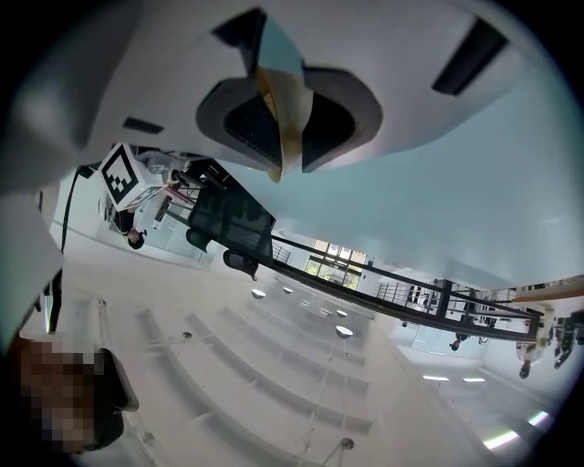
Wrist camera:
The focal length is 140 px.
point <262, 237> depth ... 3 feet
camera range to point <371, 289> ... 24 feet
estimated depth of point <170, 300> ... 11 feet
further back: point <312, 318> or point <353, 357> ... Point <312, 318>
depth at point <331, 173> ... 1 foot
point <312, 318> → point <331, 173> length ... 24 feet
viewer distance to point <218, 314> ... 14 feet
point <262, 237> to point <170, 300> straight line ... 16 feet
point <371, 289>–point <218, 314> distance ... 26 feet
